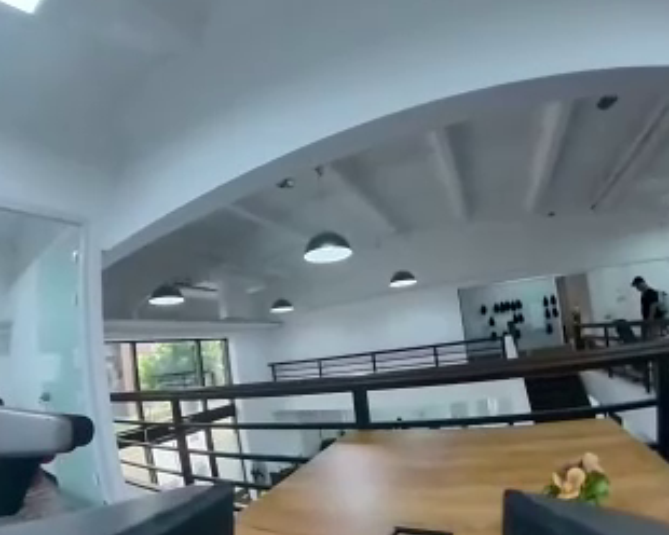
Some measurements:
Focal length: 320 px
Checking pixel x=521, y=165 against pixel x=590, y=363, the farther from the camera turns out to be pixel x=521, y=165.
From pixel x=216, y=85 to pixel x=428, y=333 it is 5.44 m.
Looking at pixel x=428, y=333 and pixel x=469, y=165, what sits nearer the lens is pixel x=469, y=165.
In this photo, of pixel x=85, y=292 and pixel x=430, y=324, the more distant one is pixel x=430, y=324.
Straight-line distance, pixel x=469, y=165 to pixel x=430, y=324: 3.16 m.
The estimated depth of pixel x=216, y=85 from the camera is 2.17 m.
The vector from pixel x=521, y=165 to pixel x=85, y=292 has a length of 5.19 m.
